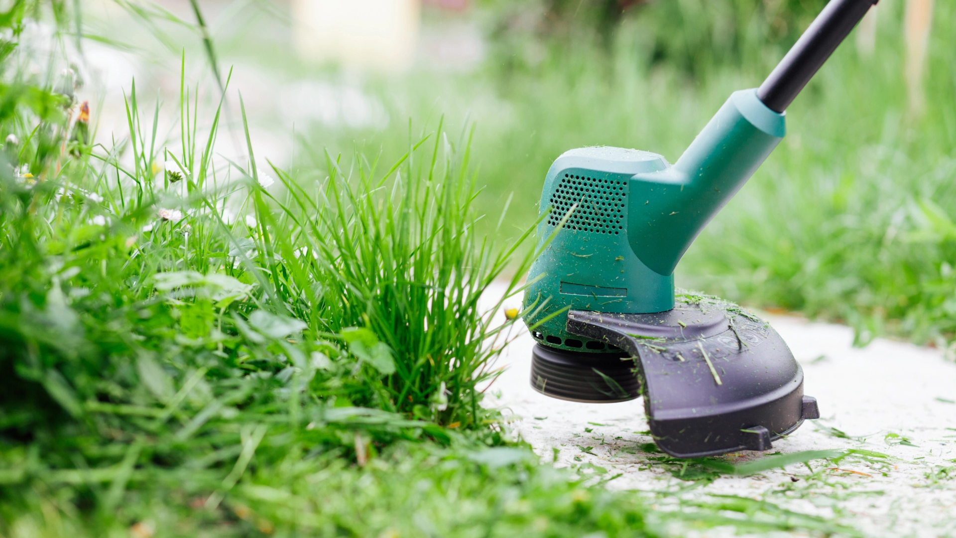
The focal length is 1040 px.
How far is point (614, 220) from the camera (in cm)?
77.4
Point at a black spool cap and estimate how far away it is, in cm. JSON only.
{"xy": [583, 375], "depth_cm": 78.9}
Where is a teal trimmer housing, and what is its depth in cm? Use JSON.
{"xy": [638, 217], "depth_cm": 76.9}
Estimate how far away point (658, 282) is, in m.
0.784
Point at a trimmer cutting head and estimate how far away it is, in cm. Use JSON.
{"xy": [686, 374], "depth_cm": 71.9}
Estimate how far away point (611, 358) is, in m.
0.798
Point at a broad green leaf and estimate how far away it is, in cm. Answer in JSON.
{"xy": [275, 325], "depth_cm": 66.0}
